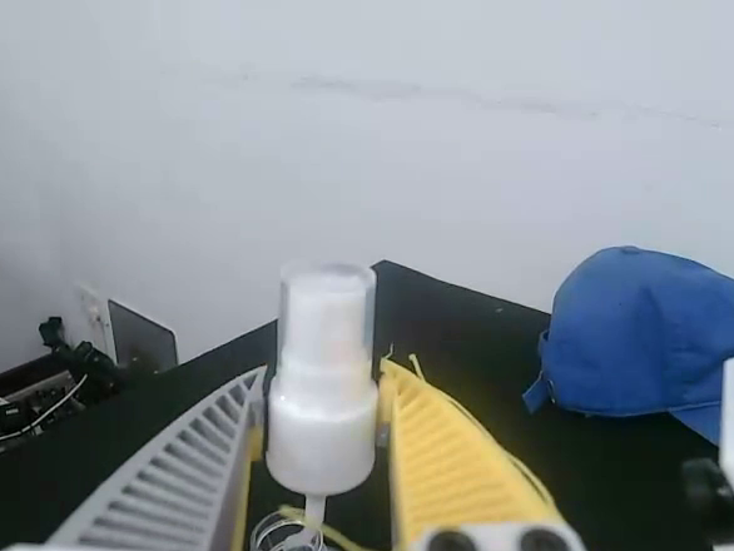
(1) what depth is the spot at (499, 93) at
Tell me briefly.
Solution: Looking through the camera, the spot at (499, 93) is about 656 mm away.
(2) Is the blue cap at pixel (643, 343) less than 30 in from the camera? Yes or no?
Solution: Yes
